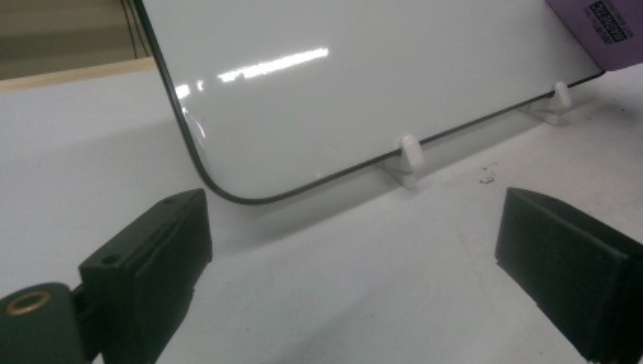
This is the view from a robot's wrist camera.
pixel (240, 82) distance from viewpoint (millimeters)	171
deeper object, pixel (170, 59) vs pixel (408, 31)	pixel (408, 31)
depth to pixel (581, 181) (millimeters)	232
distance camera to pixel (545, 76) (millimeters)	273
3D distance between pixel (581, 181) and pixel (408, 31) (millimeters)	162
